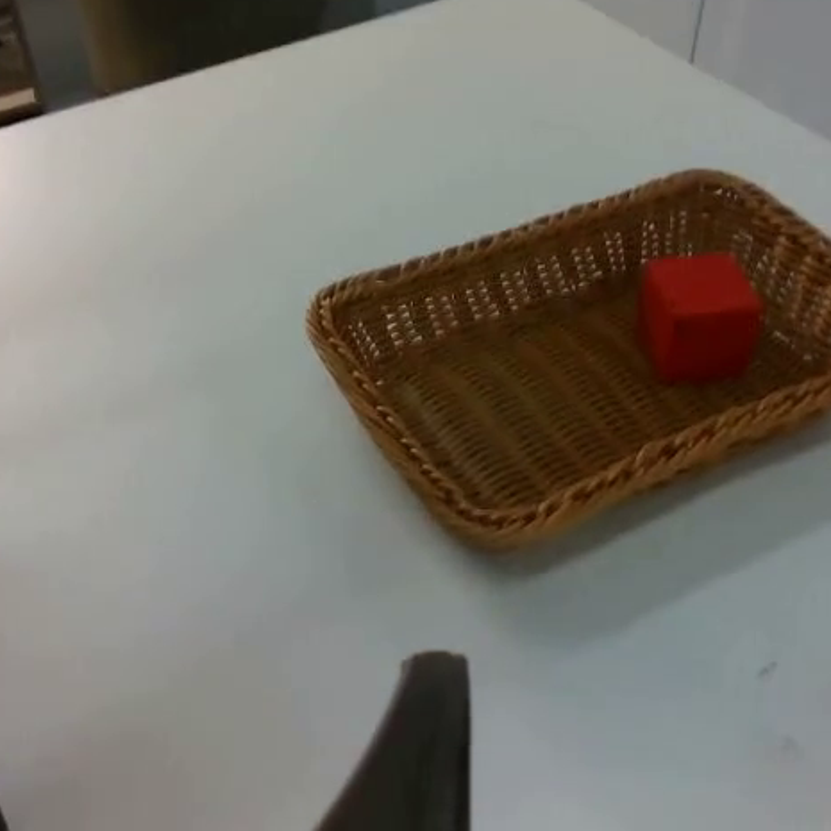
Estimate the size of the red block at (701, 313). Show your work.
Actual span ≈ 6.8 cm
Edges: (701, 256), (701, 381)
Span in pixels = 381 − 256 = 125 px
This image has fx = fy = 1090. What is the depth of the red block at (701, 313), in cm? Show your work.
Depth = focal length × actual span ÷ span in pixels = 1090 × 6.8 ÷ 125 = 59.3 cm
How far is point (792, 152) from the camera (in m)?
0.815
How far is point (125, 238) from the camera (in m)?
0.728
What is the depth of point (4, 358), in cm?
64.2
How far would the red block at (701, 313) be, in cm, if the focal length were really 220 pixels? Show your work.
Depth = focal length × actual span ÷ span in pixels = 220 × 6.8 ÷ 125 = 12.0 cm
